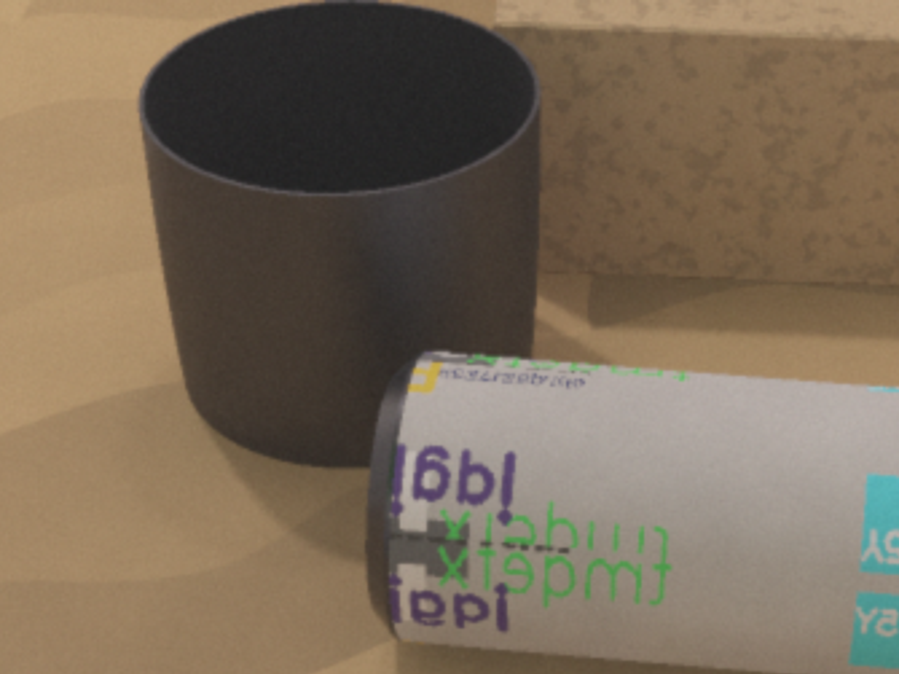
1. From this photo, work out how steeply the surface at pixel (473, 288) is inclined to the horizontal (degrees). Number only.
89
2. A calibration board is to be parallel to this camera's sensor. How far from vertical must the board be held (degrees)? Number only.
35
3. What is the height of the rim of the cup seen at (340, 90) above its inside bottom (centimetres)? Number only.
6.4
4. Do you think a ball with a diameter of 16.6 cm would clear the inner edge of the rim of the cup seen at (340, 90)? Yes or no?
no
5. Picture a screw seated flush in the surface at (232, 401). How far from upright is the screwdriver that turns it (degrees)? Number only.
87
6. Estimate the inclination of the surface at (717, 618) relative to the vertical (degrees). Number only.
0
